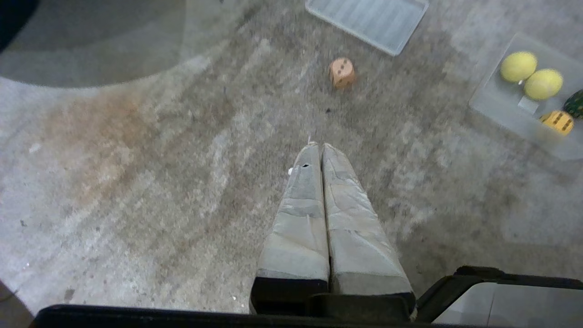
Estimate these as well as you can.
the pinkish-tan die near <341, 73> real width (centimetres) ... 5
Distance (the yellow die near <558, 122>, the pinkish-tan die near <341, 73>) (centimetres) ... 48
